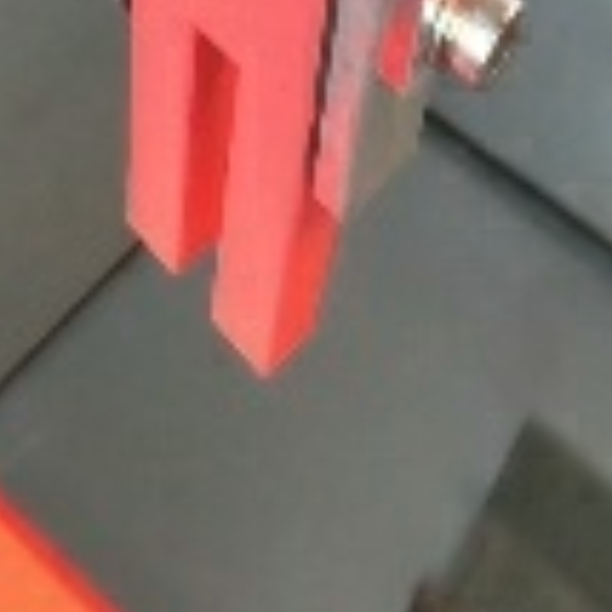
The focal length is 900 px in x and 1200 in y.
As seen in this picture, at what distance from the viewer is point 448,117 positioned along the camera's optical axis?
54.1 centimetres

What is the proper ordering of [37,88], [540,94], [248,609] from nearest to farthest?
[248,609] < [37,88] < [540,94]

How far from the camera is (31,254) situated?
0.450 m

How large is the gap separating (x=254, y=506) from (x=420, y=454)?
0.084 m

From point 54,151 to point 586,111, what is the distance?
11.45 inches

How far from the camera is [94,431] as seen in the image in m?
0.442

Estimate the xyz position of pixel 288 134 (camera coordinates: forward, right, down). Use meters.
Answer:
(0.136, -0.003, -0.020)

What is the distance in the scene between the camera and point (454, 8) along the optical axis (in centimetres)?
10.8

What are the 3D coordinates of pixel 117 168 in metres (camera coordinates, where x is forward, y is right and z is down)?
(0.479, -0.103, -0.056)

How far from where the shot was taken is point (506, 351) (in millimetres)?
484

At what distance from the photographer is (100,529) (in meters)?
0.420

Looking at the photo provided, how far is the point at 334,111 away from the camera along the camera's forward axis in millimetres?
128

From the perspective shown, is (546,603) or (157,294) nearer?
(546,603)

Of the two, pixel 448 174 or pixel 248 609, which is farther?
pixel 448 174

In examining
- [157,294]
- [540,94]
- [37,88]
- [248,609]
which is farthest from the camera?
[540,94]

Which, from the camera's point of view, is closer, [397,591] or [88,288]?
[397,591]

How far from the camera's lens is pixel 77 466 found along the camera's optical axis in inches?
17.03

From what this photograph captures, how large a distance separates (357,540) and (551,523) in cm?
8.7

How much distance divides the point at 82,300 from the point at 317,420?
0.441 feet

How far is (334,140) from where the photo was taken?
0.131 m

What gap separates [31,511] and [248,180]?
0.311 metres

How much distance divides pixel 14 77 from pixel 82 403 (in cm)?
13.0

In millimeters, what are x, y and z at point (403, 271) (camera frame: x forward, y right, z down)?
(502, 52, -15)
